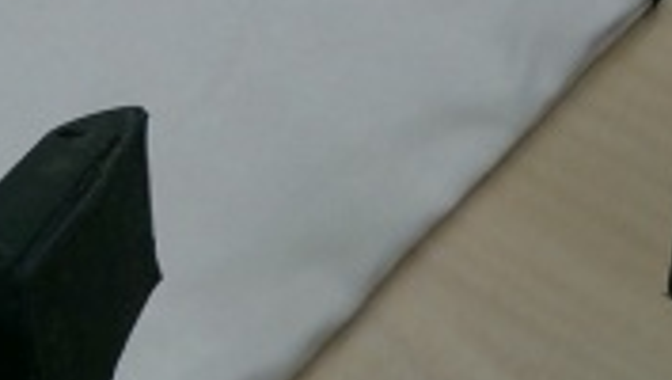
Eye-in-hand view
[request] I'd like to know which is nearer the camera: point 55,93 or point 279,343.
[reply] Point 279,343 is closer.
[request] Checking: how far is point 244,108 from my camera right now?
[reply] About 0.196 meters.
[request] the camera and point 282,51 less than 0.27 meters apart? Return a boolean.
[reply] True
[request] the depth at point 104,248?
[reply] That's 0.085 meters.
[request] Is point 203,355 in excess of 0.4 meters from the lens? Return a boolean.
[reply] False
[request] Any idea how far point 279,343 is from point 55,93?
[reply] Close to 0.083 meters.
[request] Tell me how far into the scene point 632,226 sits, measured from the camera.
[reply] Close to 0.183 meters.
